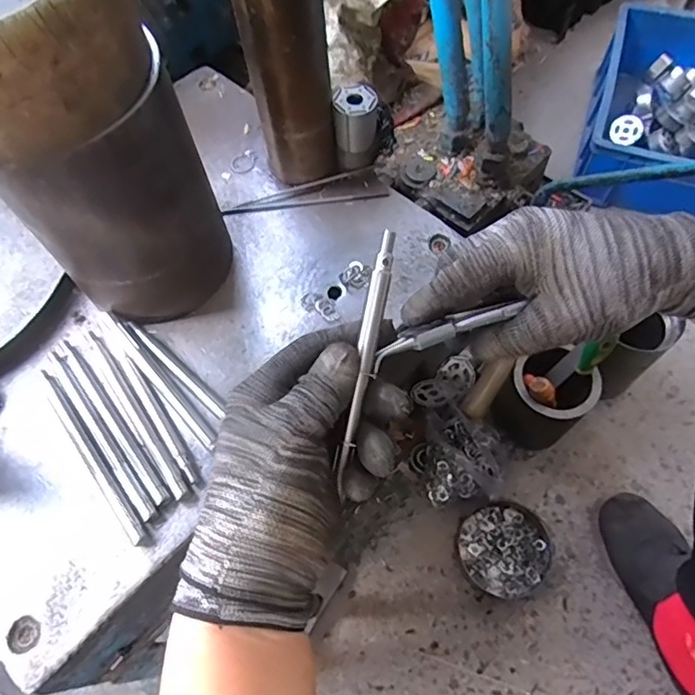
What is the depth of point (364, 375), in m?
0.295
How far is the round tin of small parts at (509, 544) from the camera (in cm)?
76.8
